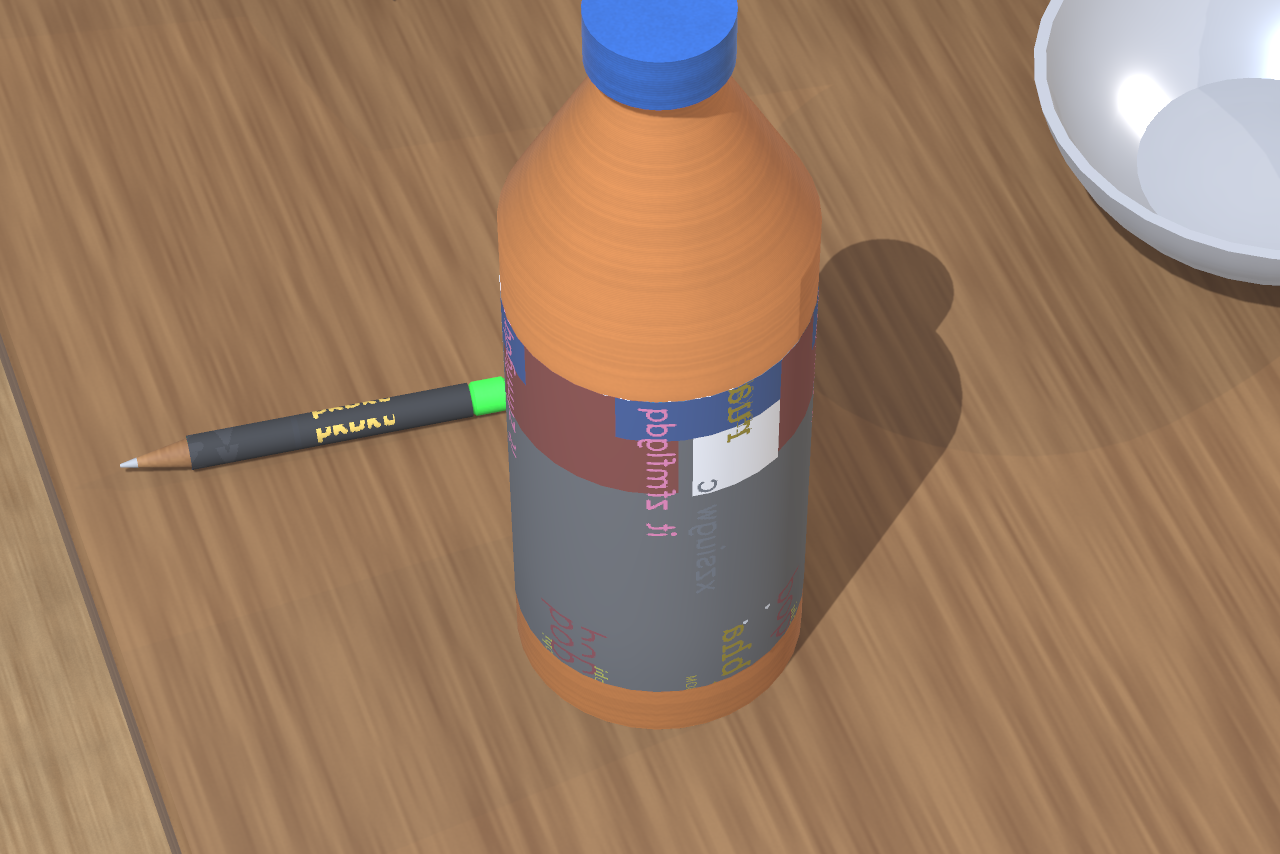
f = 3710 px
farthest of the bottle at (659, 375) and the pen at (328, 426):
The pen
the surface at (1125, 111) z distance from camera:
0.951 m
the surface at (789, 288)-the surface at (290, 372) closer to camera:
The surface at (789, 288)
Distance (the bottle at (659, 375), the pen at (328, 426)):
0.164 m
